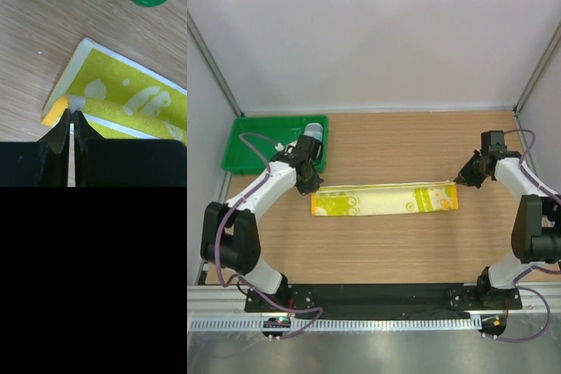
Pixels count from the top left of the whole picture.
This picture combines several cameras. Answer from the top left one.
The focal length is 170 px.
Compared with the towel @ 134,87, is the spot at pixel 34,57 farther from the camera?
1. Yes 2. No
2. No

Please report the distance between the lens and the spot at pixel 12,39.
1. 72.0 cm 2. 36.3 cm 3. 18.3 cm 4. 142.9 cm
3. 18.3 cm

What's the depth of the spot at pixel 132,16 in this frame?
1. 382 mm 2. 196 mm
2. 196 mm

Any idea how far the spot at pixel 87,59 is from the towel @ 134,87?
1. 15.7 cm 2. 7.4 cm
2. 7.4 cm

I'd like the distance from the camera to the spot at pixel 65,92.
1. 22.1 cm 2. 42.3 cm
1. 22.1 cm

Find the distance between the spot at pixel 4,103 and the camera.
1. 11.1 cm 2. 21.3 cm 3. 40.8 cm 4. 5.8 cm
2. 21.3 cm

